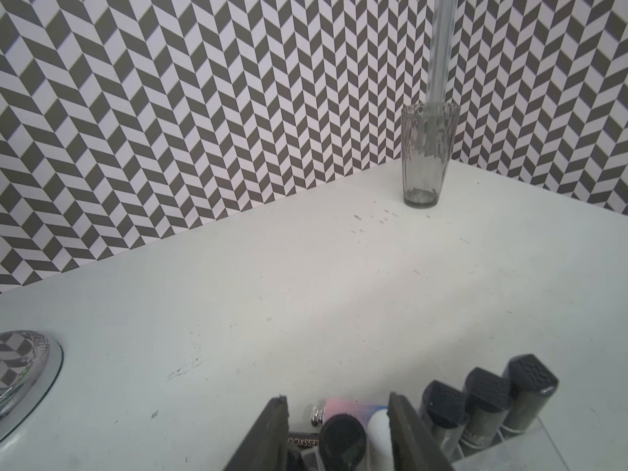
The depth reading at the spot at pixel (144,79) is 40.2 cm.
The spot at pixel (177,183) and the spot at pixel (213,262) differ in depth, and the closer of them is the spot at pixel (213,262).
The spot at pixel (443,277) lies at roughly 31.3 cm from the camera.
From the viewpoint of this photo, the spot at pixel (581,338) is 22.9 cm away.
